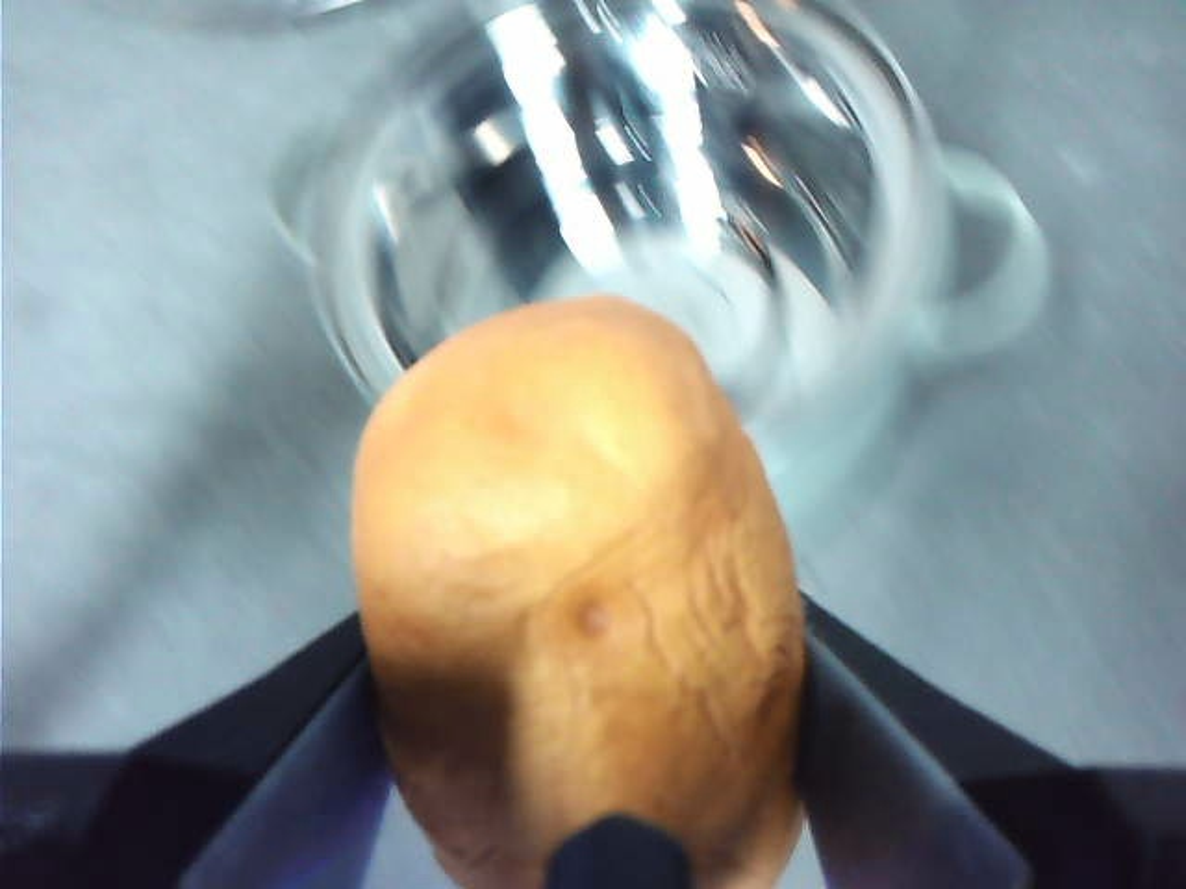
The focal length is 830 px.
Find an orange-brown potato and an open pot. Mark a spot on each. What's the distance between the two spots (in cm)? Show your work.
Orange-brown potato: pixel (584, 649), depth ≈ 8.7 cm
Open pot: pixel (630, 206), depth ≈ 40.9 cm
Offset across the image ≈ 13.8 cm
Depth offset = 40.9 - 8.7 = 32.2 cm
Distance = sqrt(offset across the image^2 + depth offset^2) = sqrt(13.8^2 + 32.2^2) = 35.0 cm
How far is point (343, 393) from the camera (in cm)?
47.6
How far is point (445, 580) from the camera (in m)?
0.089
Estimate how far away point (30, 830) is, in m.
0.052
